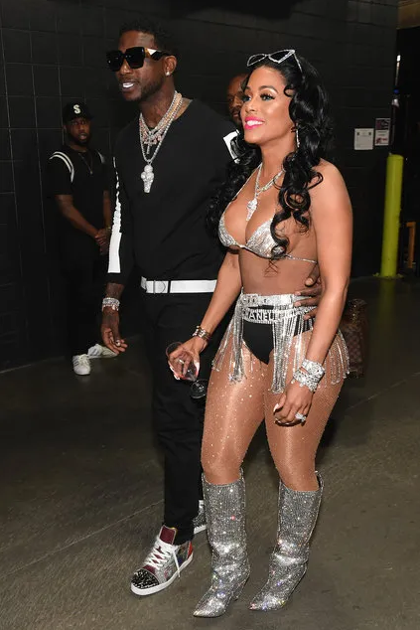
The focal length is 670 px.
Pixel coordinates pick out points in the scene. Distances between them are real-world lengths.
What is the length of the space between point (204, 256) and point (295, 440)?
0.79 m

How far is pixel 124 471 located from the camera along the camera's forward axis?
139 inches

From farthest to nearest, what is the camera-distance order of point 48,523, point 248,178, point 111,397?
point 111,397 → point 48,523 → point 248,178

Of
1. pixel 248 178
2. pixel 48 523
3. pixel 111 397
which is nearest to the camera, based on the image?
pixel 248 178

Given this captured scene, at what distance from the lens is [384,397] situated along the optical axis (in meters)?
4.50

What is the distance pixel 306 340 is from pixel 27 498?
6.16 feet

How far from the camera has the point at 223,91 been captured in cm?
629

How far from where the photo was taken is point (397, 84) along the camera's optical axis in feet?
39.7

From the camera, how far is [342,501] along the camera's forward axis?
10.5ft

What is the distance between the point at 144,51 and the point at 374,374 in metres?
3.28

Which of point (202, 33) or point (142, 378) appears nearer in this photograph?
point (142, 378)

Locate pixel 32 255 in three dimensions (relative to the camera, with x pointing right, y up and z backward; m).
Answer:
(-1.39, 0.46, -5.23)

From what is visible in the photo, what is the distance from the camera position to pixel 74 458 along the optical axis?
3.69 m

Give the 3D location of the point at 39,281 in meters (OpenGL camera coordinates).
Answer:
(-1.36, 0.27, -5.31)

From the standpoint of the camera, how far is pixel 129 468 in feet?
11.7

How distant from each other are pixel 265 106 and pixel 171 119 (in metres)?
0.56

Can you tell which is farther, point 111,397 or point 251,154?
point 111,397

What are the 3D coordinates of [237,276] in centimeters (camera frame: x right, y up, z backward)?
(10, 13, -231)

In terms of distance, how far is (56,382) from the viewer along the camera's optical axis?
4915 mm

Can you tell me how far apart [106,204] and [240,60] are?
2.31m

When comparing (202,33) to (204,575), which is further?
(202,33)

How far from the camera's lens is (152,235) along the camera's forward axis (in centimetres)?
246

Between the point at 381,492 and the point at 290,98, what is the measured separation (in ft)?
6.79
